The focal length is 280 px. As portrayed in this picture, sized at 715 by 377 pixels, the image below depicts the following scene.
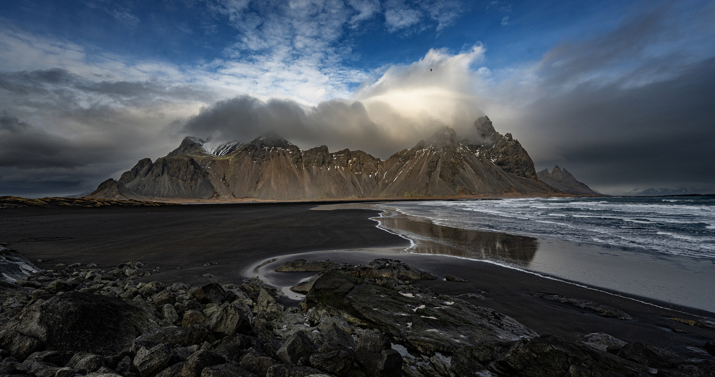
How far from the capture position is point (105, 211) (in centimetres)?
5731

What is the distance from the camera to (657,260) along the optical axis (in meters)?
12.8

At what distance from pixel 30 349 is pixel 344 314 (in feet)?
16.5

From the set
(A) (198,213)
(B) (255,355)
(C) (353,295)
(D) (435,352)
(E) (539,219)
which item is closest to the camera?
(B) (255,355)

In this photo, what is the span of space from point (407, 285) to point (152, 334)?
6.70 metres

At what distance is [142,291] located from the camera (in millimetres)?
6949

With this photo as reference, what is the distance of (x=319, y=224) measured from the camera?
2908 cm

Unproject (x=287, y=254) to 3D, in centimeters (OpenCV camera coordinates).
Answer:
(-376, 355, 1488)

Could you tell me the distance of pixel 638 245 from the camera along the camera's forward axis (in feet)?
53.6

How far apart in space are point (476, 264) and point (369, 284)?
6.75 m

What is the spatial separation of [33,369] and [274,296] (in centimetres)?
481

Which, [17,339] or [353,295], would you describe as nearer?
[17,339]

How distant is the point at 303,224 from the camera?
2953cm

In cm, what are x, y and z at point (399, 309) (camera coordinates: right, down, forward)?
(96, 272, 626)

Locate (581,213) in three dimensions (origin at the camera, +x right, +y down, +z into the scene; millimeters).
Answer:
(32001, 3517, 39625)

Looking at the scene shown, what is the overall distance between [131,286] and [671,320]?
13.6 m

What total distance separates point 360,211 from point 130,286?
151 ft

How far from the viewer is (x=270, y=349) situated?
433 centimetres

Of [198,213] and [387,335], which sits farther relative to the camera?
[198,213]

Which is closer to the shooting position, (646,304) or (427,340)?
(427,340)

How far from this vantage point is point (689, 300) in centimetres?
827

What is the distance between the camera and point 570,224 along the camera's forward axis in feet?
87.8

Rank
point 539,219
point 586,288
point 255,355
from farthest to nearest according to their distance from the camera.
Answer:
point 539,219 > point 586,288 > point 255,355
